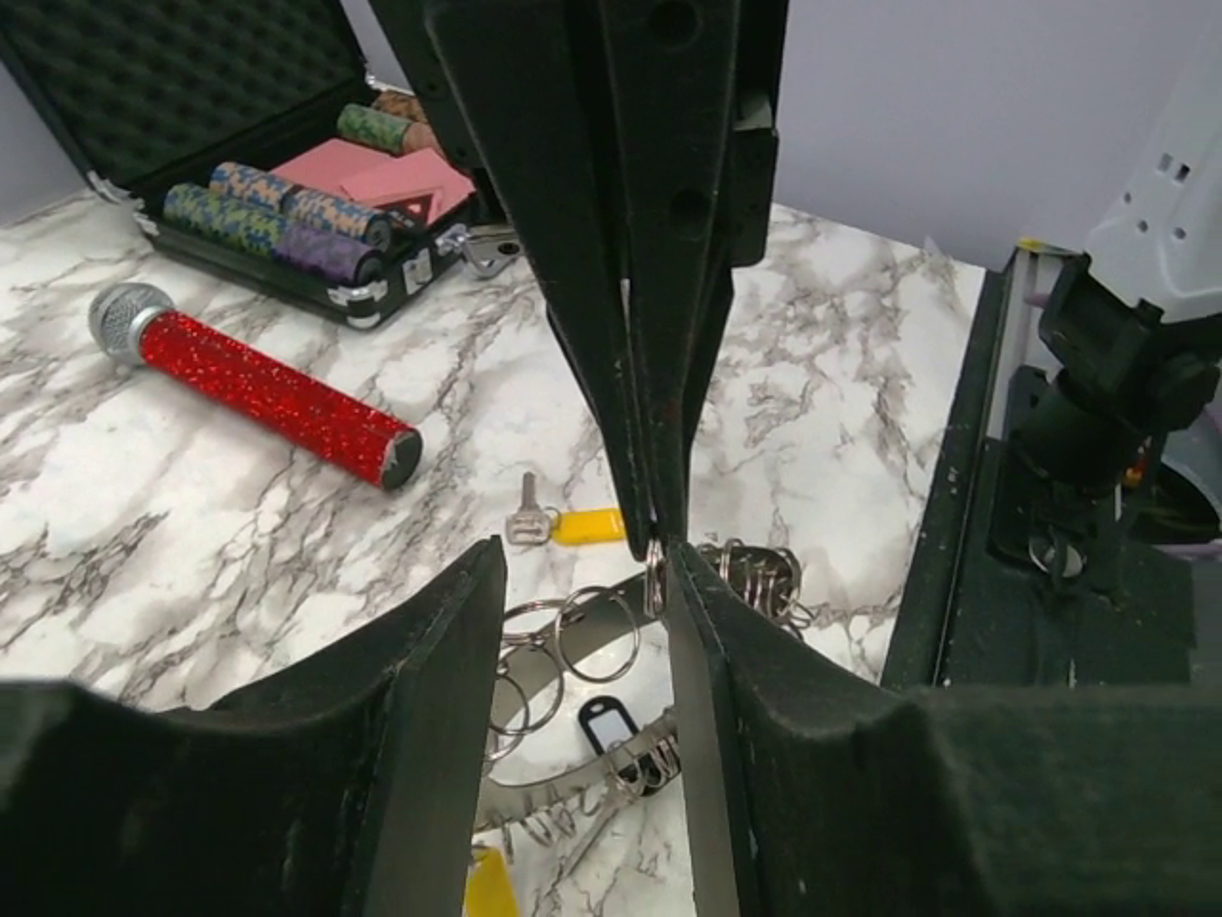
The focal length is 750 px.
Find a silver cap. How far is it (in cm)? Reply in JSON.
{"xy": [121, 310], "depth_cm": 44.6}
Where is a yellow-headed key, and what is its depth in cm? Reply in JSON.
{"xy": [587, 526], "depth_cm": 42.1}
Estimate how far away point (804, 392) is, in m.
0.524
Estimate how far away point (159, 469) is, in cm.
42.3
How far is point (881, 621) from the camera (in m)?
0.399
